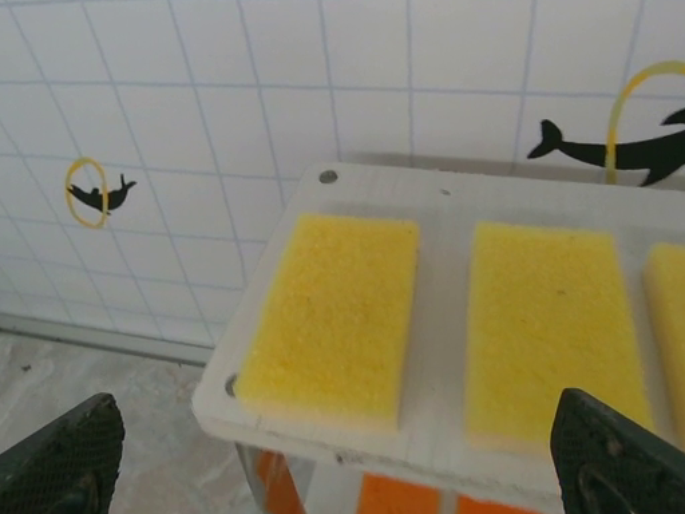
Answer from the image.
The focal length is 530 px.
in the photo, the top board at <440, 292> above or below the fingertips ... above
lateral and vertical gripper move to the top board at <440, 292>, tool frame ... 55 mm right, 76 mm down
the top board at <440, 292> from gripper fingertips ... 185 mm
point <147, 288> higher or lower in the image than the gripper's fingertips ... higher
